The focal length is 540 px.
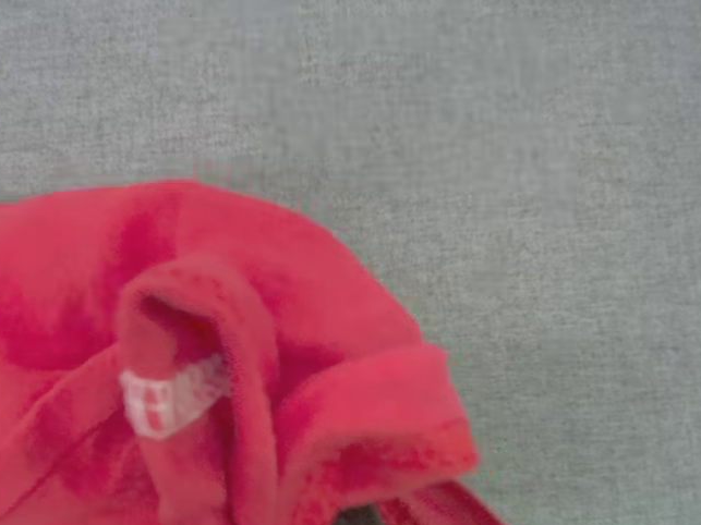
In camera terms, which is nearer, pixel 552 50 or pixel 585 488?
pixel 585 488

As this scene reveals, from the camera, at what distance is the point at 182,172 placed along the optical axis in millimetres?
166

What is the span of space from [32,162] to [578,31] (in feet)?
0.59

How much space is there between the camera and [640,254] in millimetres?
176

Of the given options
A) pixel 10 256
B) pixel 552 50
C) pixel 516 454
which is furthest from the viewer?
pixel 552 50

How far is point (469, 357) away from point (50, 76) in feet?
0.52

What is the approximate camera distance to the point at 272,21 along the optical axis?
0.599ft

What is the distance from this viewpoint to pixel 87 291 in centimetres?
12.6

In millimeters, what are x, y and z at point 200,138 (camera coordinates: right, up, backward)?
(-48, 39, -169)

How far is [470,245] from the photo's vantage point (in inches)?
6.72

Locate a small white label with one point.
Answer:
(160, 399)

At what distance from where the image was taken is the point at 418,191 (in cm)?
17.3

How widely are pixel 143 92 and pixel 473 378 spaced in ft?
0.45

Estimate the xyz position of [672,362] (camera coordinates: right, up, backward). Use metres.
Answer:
(0.092, -0.029, -0.170)

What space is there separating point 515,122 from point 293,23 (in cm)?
7.8

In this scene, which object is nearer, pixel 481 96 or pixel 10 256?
pixel 10 256

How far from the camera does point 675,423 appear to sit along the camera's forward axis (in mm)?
166

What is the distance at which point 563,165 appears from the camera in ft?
0.59
